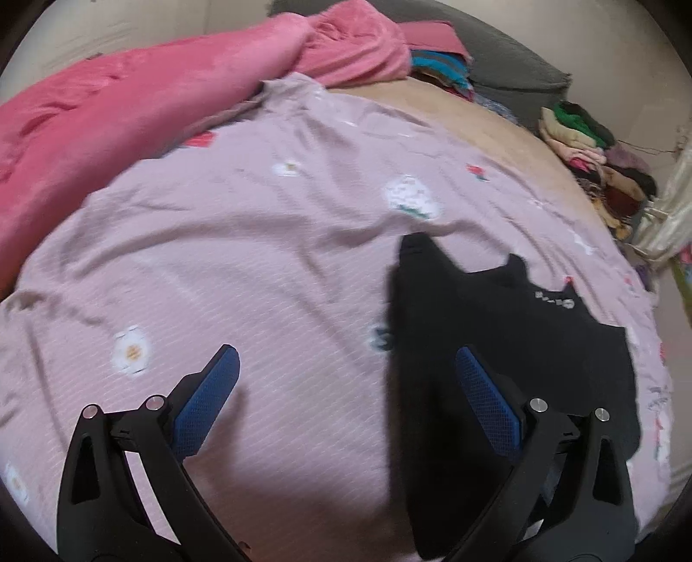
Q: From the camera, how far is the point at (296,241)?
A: 192 mm
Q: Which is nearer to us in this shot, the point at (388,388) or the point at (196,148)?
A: the point at (388,388)
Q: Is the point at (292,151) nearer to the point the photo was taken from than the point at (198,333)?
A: no
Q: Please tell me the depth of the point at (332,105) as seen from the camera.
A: 389 mm
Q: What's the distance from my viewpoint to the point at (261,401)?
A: 137 mm
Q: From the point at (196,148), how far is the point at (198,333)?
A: 244 mm
